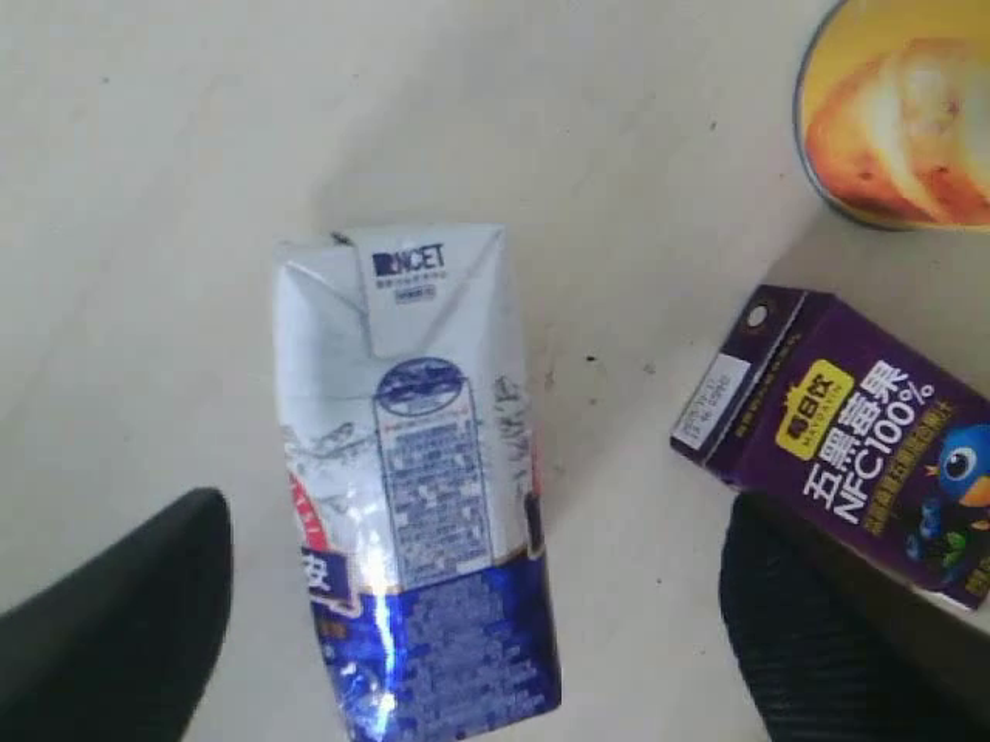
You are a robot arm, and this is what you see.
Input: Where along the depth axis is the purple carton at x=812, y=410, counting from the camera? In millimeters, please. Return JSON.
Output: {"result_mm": 183}
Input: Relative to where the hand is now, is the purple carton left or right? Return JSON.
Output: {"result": "right"}
